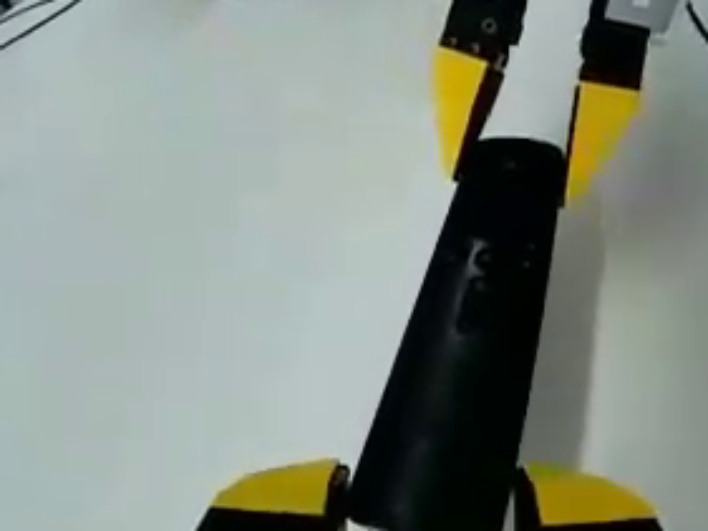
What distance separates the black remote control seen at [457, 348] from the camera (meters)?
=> It's 0.134 m away.
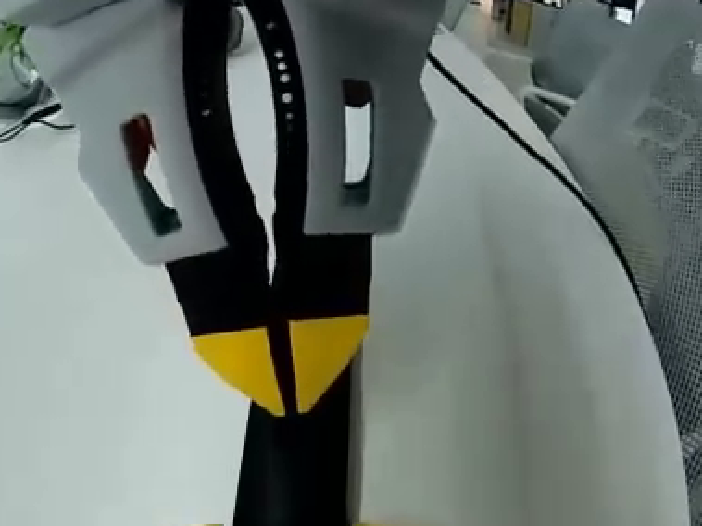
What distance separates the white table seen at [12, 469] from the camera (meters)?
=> It's 0.115 m away.
